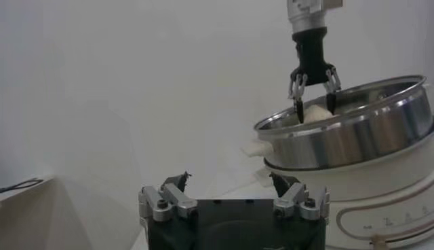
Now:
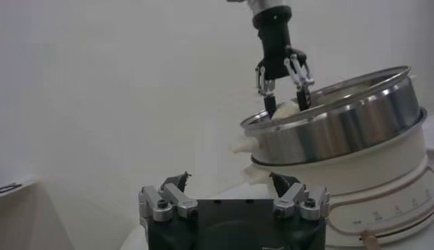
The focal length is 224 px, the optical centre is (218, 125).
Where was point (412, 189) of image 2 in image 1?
[423, 197]
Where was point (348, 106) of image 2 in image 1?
[362, 117]
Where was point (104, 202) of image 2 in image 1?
[118, 198]
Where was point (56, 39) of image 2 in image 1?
[73, 41]
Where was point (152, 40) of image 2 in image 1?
[166, 41]
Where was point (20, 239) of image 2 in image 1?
[40, 231]
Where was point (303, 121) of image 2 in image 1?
[316, 130]
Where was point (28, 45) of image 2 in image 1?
[47, 47]
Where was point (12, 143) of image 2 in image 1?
[32, 140]
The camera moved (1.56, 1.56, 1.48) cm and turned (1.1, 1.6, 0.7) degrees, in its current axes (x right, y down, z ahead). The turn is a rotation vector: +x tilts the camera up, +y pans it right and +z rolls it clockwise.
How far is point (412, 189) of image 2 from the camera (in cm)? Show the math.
Match in image 1: (423, 197)
Lens distortion: small
With the camera's turn undone = (423, 197) rotated by (-1.1, -1.6, -0.7) degrees = (414, 197)
Disparity in y = 197 - 189 = 8 px, too small to triangulate
Estimated depth ≈ 28.6 cm
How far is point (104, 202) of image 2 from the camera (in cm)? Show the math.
Match in image 1: (118, 198)
Lens distortion: small
With the camera's turn undone = (118, 198) rotated by (-1.1, -1.6, -0.7) degrees = (111, 205)
Disparity in x = 111 - 104 = 7 px, too small to triangulate
Estimated depth ≈ 72.3 cm
